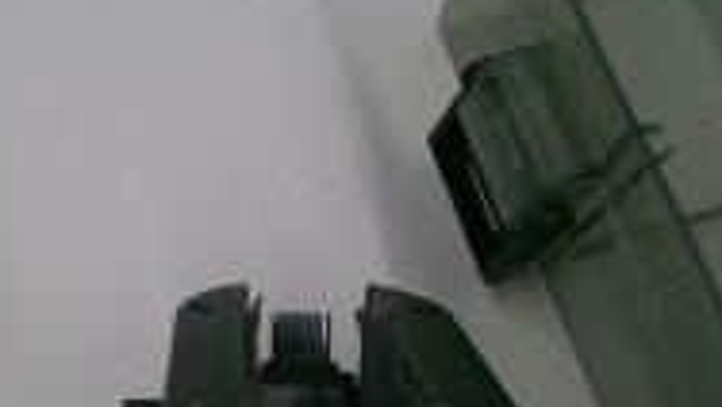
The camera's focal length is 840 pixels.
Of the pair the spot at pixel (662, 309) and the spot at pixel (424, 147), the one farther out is the spot at pixel (424, 147).
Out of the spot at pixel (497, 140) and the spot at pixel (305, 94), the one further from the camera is the spot at pixel (305, 94).
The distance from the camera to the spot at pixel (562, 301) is 0.139 metres.
